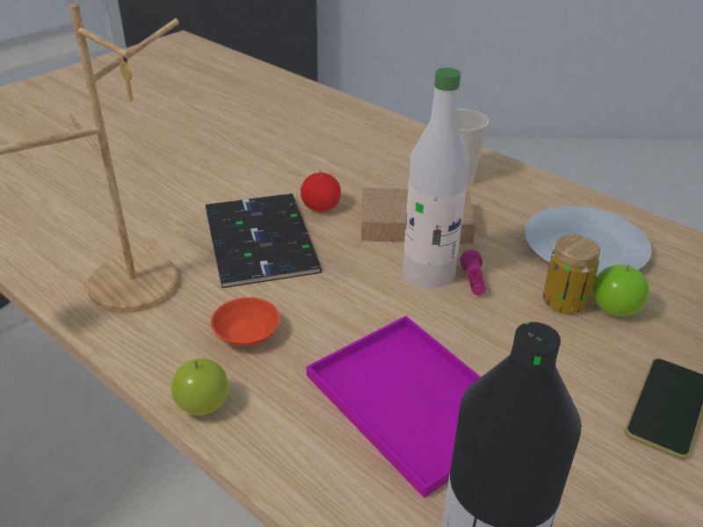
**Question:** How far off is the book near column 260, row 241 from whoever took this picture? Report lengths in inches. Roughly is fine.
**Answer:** 43

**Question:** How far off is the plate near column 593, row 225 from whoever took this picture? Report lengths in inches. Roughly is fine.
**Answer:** 45

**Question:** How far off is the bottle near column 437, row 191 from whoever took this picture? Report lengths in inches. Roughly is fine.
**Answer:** 36

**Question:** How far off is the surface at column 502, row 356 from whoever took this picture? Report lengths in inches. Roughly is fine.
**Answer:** 36

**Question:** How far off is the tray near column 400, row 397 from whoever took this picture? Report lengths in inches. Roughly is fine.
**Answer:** 34

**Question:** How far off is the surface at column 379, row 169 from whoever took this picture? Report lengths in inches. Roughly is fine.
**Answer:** 51

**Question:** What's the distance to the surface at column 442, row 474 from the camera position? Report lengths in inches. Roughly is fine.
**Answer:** 30

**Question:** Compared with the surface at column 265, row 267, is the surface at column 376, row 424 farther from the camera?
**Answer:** no

